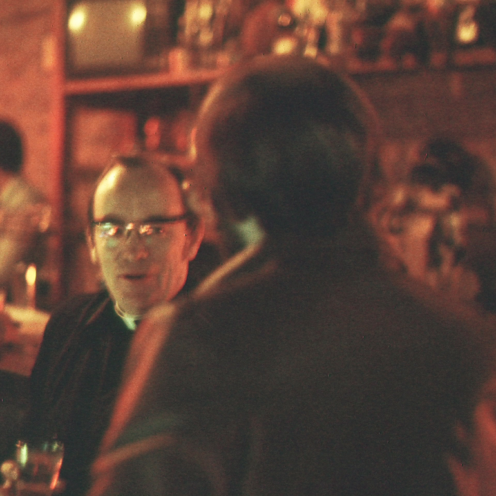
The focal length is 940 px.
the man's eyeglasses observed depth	5.0 ft.
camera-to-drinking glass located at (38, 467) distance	4.6 ft.
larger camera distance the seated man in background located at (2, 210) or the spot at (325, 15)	The seated man in background located at (2, 210).
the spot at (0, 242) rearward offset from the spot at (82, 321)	3.8 ft.
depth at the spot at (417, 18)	6.9 ft.
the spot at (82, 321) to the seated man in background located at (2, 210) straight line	4.3 ft.
